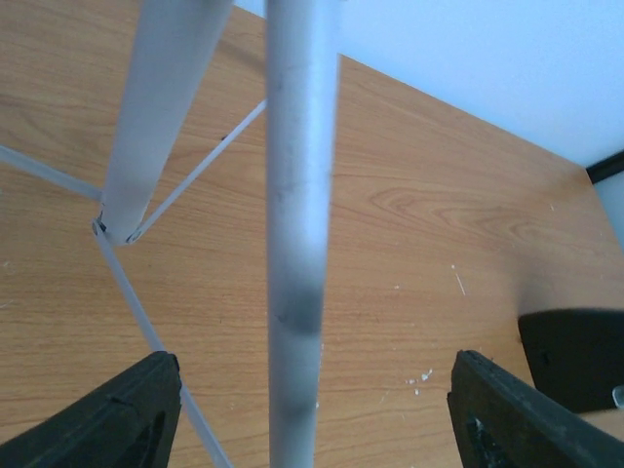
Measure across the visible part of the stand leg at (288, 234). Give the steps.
Actual span ≈ 1.2 cm
Opposite edges: (267, 234), (328, 234)
Apparent span = 328 − 267 = 61 px
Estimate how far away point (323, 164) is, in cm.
6.8
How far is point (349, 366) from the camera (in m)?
0.289
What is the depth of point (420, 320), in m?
0.348
